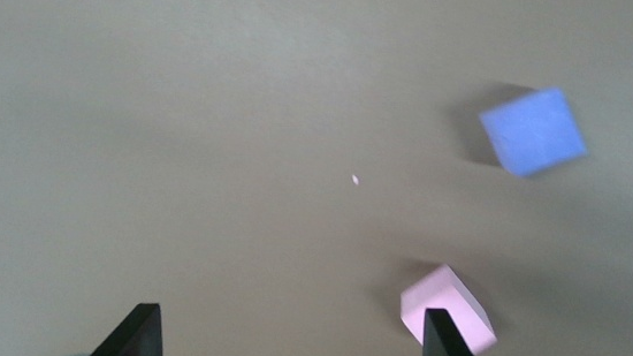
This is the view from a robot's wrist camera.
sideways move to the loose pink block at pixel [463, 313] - 5.5 inches right
